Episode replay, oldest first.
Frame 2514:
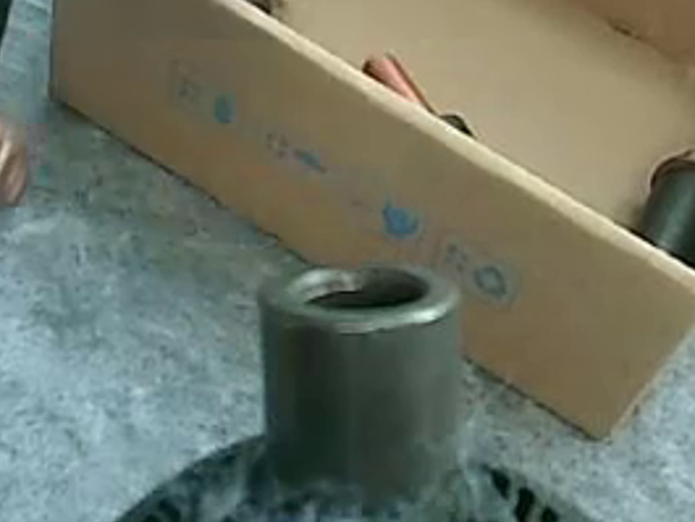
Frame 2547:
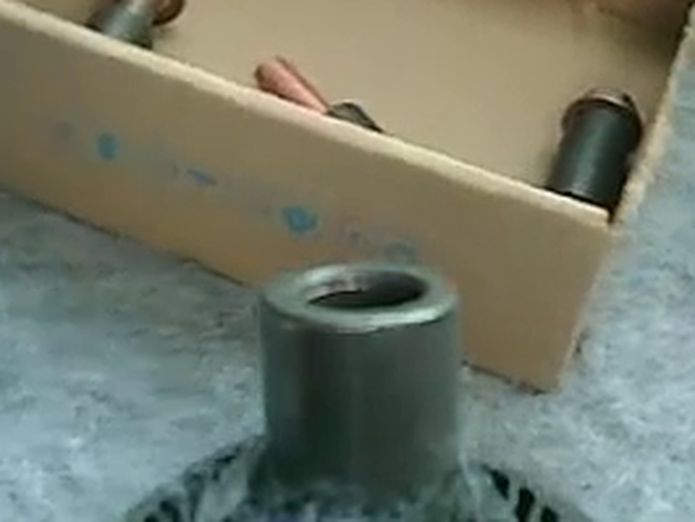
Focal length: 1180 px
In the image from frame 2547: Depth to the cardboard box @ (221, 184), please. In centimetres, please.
roughly 24.7cm

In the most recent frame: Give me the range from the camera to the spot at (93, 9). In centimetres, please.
roughly 32.2cm

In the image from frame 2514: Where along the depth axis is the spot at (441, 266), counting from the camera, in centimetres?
roughly 24.0cm

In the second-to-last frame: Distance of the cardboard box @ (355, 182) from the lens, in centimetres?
roughly 24.2cm

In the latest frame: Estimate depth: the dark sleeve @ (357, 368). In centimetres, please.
roughly 10.1cm

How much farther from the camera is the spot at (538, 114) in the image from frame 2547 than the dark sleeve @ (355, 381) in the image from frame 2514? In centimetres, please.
21.7cm

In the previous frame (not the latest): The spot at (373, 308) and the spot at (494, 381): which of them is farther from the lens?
the spot at (494, 381)

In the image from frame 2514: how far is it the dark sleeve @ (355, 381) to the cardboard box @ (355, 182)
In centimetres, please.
roughly 14.4cm

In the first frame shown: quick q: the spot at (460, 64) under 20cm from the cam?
no

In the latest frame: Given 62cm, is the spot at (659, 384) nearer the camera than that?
yes

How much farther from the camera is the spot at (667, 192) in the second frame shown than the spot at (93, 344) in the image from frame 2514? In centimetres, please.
6.1cm

